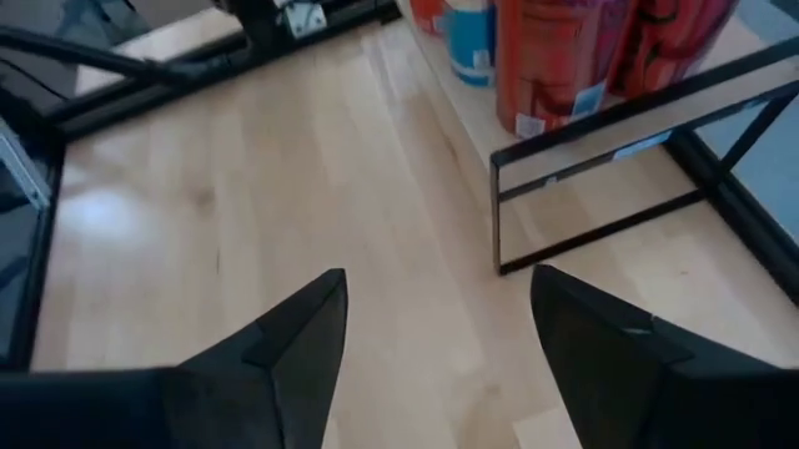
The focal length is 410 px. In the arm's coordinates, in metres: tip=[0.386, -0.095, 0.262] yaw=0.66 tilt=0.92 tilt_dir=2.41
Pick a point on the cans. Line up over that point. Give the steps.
Cans: at (563, 50)
Spot straight below the gripper: (484, 407)
Gap right in the picture ≈ 0.062 m
Gap up in the picture ≈ 0.128 m
Picture right, in the arm's axes = (cos(yaw), sin(yaw)) = (cos(0.66), sin(0.66)) = (0.790, 0.613)
Picture up, in the arm's axes = (-sin(yaw), cos(yaw)) = (-0.613, 0.790)
Move = gap right × picture right + gap up × picture up = 0.062 × (0.790, 0.613) + 0.128 × (-0.613, 0.790) = (-0.029, 0.139) m
Target = tip + move = (0.386, -0.095) + (-0.029, 0.139) = (0.357, 0.044) m
Length of the move = √((-0.029)² + 0.139²) = 0.142 m
Lined up already (within 0.02 m)? 0.142 ≥ 0.02, so no
